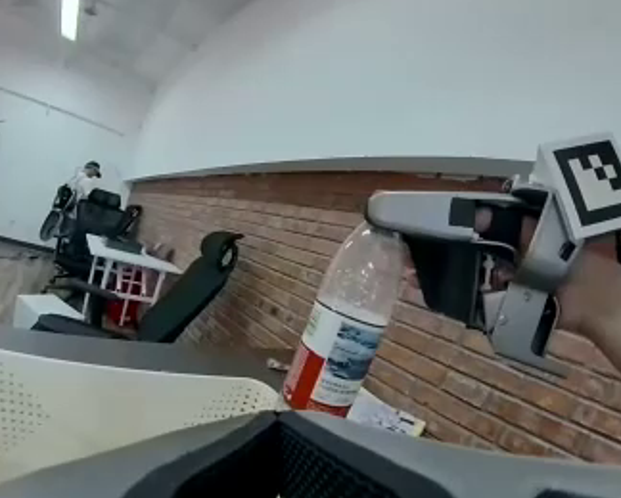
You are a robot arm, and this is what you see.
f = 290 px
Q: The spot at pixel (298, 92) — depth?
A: It's roughly 120.3cm from the lens.
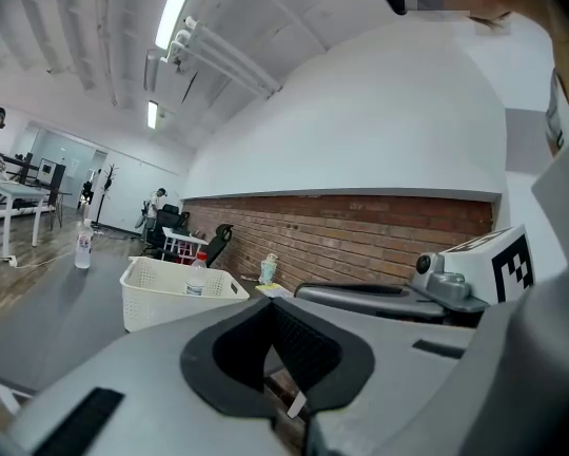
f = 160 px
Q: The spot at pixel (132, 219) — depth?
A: It's roughly 340.3cm from the lens.
